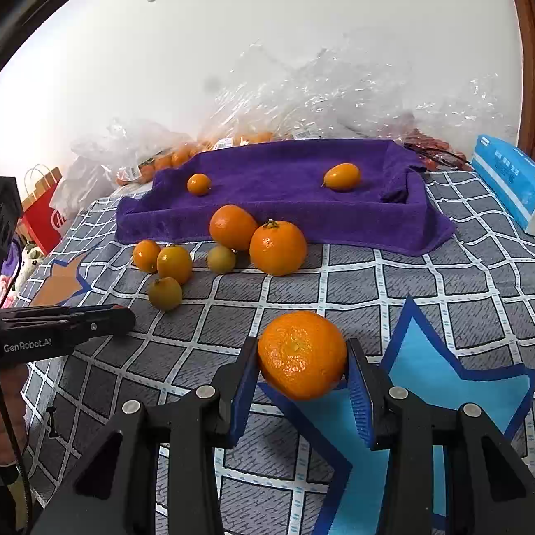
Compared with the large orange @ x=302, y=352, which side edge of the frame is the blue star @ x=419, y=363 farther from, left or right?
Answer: left
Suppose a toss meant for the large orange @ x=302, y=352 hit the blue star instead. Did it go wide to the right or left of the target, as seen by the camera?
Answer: right
